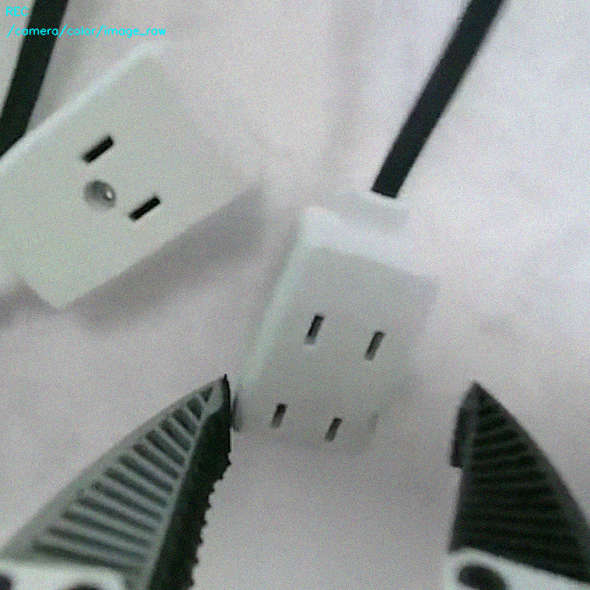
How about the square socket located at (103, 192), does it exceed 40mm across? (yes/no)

No.

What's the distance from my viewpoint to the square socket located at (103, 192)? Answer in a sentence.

From the viewpoint of this photo, the square socket located at (103, 192) is 96mm away.

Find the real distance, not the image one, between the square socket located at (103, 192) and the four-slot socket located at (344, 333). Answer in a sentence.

Measured point to point, the square socket located at (103, 192) and the four-slot socket located at (344, 333) are 51mm apart.

